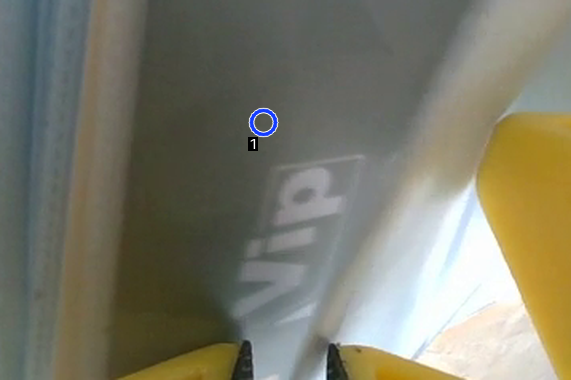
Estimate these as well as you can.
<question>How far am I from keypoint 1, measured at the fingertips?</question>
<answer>3.9 cm</answer>
